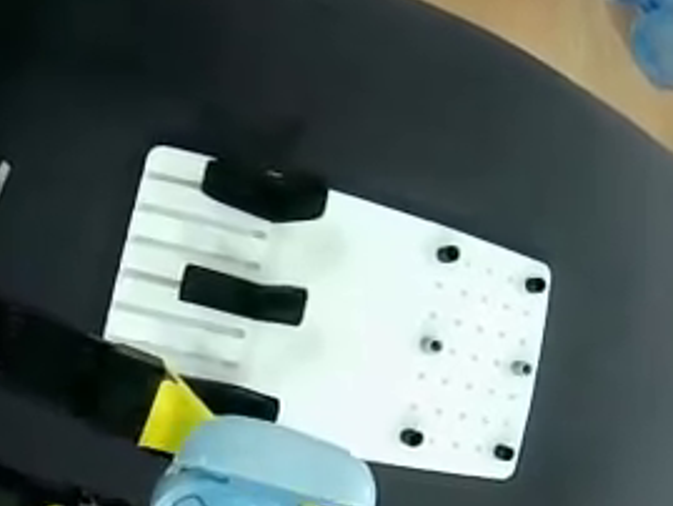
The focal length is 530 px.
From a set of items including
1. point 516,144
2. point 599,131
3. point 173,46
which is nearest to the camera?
point 173,46

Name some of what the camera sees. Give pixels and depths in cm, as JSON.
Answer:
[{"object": "case", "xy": [256, 492], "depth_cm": 11.1}]

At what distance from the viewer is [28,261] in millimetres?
270

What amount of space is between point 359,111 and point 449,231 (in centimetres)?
10.0

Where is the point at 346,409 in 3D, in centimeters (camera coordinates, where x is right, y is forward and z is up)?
(0.8, 31.6, -9.5)

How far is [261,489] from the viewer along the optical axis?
11.0 centimetres

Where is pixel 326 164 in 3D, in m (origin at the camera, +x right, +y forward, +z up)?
(-0.005, 0.341, 0.057)

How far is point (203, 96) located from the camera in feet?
1.055

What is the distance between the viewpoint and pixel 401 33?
1.248 feet

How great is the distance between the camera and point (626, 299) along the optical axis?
42.4 centimetres

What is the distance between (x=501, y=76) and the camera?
1.336 ft

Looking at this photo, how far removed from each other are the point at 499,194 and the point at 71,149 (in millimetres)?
297

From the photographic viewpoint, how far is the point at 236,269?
11.99 inches

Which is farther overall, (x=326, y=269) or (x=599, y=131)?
(x=599, y=131)

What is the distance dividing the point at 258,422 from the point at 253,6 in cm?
31.6

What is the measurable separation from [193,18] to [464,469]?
35.6cm

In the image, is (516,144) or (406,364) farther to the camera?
(516,144)

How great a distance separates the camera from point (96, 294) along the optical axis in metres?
0.281
